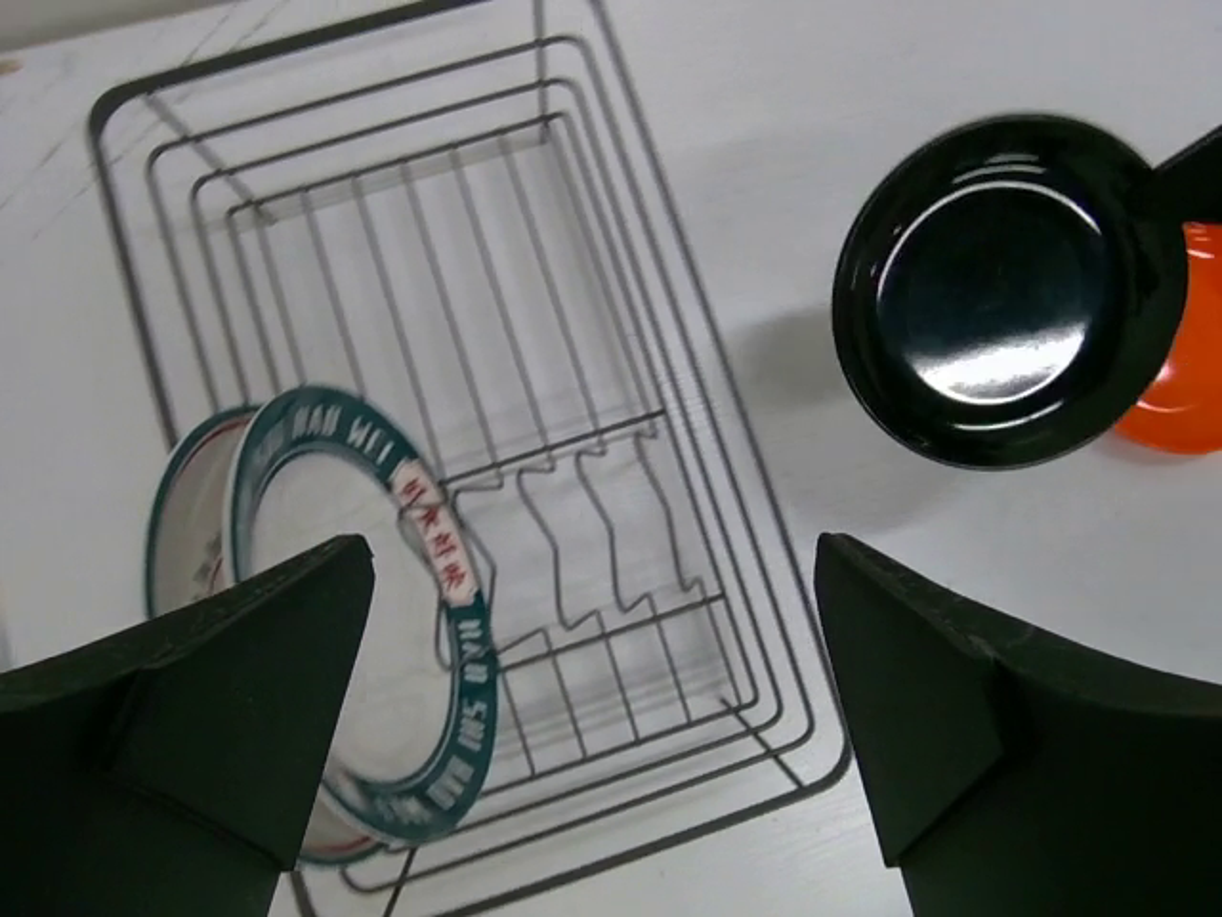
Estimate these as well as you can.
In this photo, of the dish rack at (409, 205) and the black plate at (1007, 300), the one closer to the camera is the black plate.
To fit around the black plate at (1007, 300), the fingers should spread 13.6 cm.
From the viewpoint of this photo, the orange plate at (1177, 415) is 45.6 cm away.
